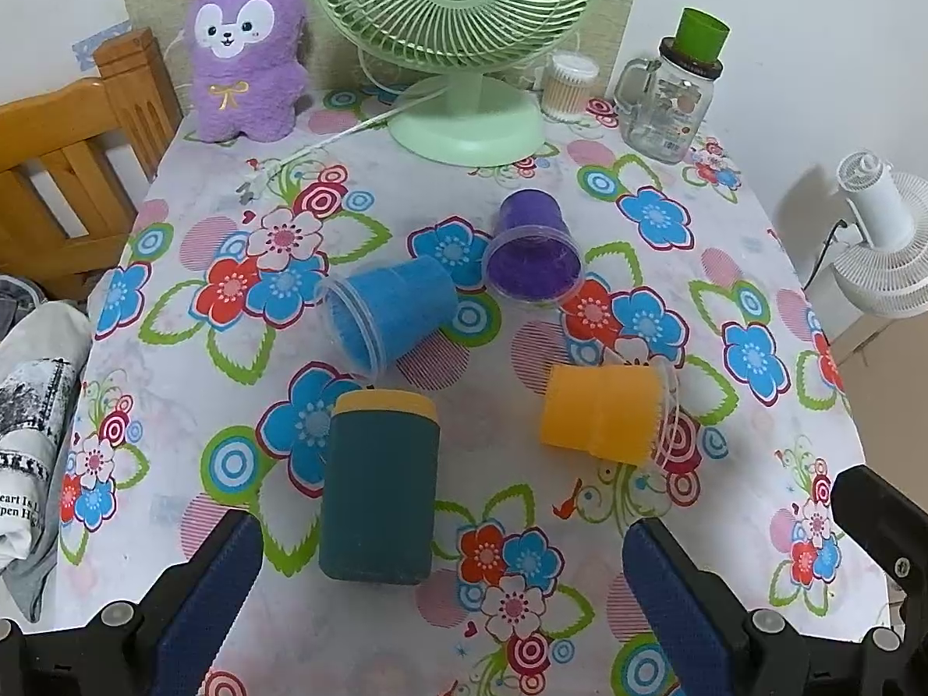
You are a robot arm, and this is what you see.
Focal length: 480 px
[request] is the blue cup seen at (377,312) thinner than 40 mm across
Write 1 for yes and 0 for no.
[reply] 0
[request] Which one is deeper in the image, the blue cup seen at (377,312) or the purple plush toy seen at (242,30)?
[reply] the purple plush toy
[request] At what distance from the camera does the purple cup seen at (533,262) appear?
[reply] about 37.0 cm
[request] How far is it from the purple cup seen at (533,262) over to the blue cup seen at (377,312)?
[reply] about 14.5 cm
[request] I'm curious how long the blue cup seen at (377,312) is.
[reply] about 10.0 cm
